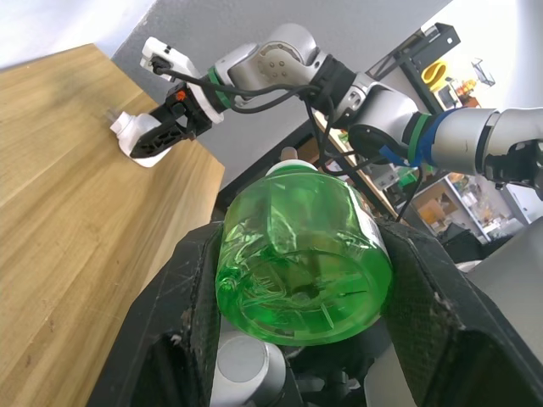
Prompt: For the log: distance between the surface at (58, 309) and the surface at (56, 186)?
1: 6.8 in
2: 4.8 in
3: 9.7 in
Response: 2: 4.8 in

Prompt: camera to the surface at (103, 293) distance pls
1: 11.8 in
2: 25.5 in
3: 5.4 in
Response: 1: 11.8 in

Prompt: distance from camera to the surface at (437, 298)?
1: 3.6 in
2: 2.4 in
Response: 2: 2.4 in

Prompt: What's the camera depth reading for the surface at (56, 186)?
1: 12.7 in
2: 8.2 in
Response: 1: 12.7 in

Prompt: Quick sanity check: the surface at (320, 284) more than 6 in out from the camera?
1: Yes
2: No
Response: 2: No

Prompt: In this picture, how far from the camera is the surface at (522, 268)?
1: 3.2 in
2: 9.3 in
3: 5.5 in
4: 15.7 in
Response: 2: 9.3 in

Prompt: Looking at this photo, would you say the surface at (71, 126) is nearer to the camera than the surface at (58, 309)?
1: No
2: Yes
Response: 1: No

